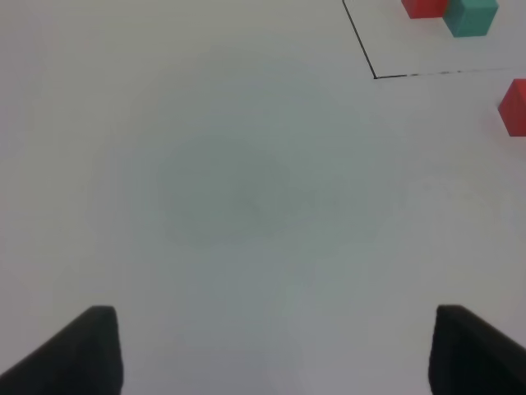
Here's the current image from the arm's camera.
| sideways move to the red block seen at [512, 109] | right 9.0 in |
